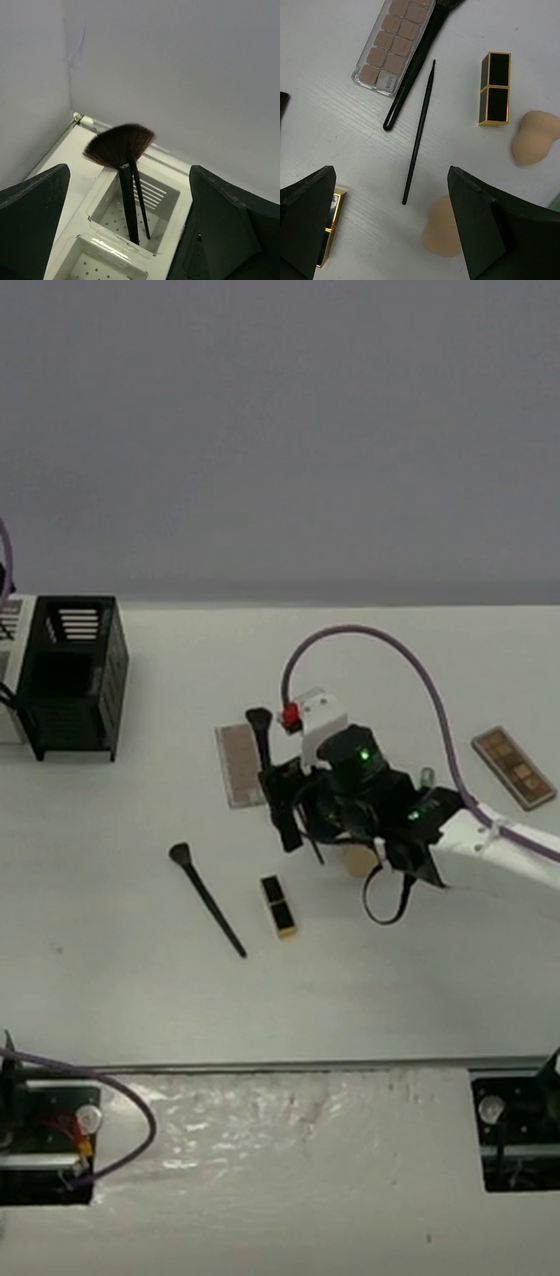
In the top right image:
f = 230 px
Q: How far must the end effector move forward until its tips are level with the thin liner brush near (419, 132)? Use centimetres. Roughly is fine.
A: Around 9 cm.
Q: The sponge near (535, 137) within 10 cm of the fingers' ends? Write 1 for yes and 0 for no.
A: 0
Q: Check whether the end effector's approach axis comes within 1 cm of the long-handled brush near (409, 82). Write 1 for yes and 0 for no.
A: 0
Q: how far do I still have to push forward to be even with the long-handled brush near (409, 82)
Use centimetres. Roughly is fine.
A: Around 13 cm.
Q: How far should the hand move laterally to line up with the thin liner brush near (419, 132)? Use centimetres. Roughly is fine.
A: Right by 3 cm.
